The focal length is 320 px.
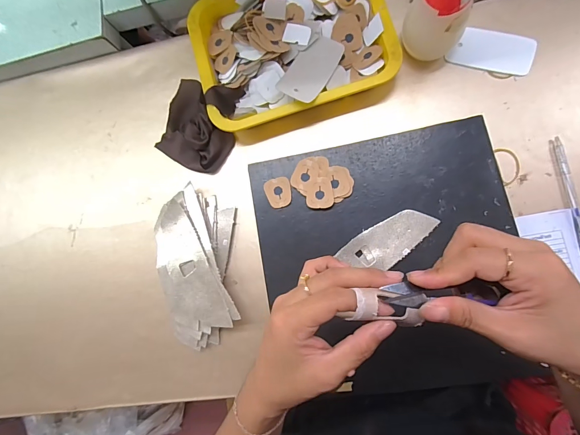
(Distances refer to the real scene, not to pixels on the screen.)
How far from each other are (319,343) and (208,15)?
17.86 inches

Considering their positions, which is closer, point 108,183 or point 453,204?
point 453,204

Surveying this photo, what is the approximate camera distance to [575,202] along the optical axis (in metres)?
0.377

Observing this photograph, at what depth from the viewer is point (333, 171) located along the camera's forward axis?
1.322 feet

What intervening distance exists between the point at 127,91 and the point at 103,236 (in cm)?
22.2

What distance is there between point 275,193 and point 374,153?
136 mm

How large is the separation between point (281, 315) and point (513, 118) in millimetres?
391

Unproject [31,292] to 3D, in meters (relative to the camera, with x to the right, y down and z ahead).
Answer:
(-0.390, 0.113, 0.482)

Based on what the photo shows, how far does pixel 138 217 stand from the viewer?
465 millimetres

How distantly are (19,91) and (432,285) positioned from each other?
0.649 meters

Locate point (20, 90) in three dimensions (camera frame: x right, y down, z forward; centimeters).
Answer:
(-42.7, -20.2, 50.6)

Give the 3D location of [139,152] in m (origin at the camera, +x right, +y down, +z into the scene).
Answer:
(-0.223, -0.096, 0.475)

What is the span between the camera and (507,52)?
407mm

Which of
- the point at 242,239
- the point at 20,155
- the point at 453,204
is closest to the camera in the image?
the point at 453,204

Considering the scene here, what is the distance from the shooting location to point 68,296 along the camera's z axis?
1.561ft

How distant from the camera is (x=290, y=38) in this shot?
0.425 metres

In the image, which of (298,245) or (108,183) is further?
(108,183)

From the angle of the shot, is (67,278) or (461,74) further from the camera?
(67,278)

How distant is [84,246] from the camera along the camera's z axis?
0.477 meters

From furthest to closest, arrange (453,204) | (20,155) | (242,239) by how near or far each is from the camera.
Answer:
1. (20,155)
2. (242,239)
3. (453,204)

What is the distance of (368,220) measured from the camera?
0.397 m

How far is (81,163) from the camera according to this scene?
49.2 centimetres

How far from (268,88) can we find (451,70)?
0.243 meters
